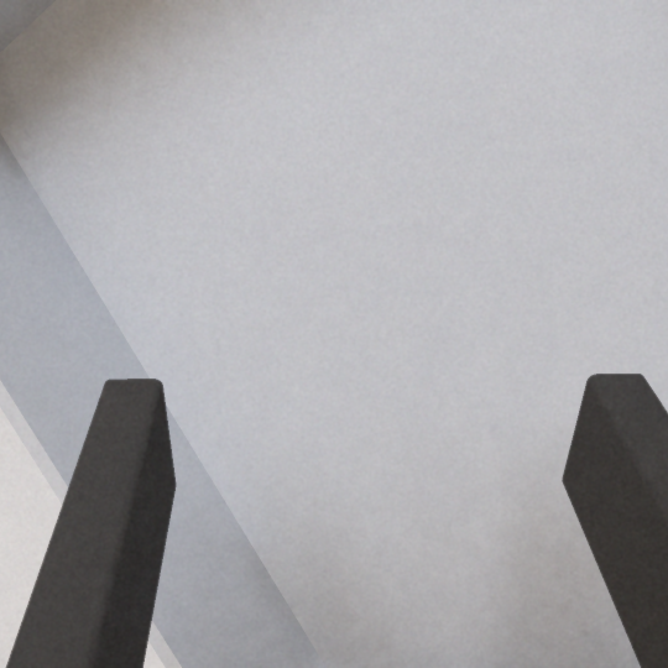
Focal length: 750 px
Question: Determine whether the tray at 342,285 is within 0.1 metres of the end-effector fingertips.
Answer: Yes.

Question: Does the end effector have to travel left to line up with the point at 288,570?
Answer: Yes.

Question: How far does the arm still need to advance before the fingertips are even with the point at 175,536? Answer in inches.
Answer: 1.1 inches.

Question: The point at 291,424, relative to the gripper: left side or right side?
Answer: Left.

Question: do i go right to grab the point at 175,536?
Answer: No.

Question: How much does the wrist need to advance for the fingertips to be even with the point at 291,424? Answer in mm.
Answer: 44 millimetres.

